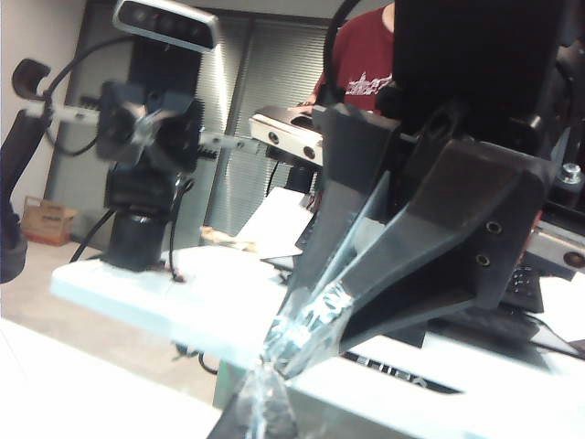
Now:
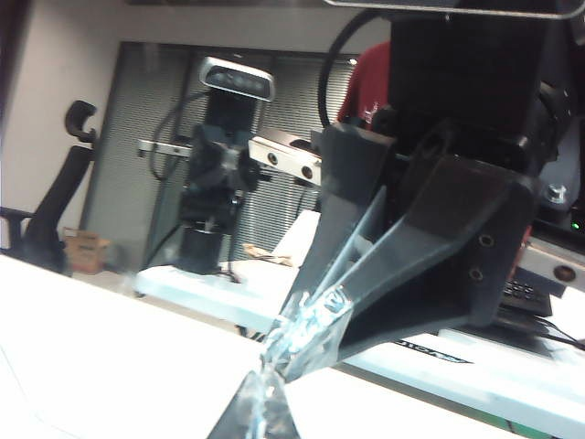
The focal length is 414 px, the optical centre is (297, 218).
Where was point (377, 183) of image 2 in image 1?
moved
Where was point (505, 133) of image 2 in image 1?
moved
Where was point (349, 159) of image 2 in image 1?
moved
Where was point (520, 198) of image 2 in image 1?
on the gripper
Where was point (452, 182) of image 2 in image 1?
moved
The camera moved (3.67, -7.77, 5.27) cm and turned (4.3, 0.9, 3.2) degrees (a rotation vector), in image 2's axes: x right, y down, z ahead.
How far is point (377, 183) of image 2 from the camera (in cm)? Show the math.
Same point in image 1: it moved, so can't triangulate
Estimated depth ≈ 14.0 cm
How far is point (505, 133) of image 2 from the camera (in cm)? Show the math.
Same point in image 1: it moved, so can't triangulate
Estimated depth ≈ 14.1 cm
